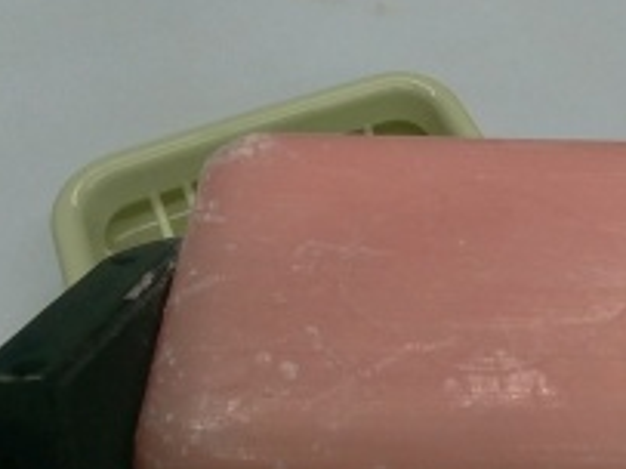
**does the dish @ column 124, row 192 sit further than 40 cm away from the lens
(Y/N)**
N

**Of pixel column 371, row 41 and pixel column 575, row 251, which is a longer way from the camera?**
pixel column 371, row 41

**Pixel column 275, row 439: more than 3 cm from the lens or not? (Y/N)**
Y

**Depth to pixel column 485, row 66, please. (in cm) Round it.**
26 cm

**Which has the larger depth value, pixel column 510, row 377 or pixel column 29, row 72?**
pixel column 29, row 72

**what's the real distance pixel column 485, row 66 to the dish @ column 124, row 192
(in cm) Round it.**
14 cm

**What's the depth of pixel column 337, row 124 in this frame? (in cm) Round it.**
21 cm

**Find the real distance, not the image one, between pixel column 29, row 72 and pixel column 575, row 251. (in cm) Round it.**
24 cm

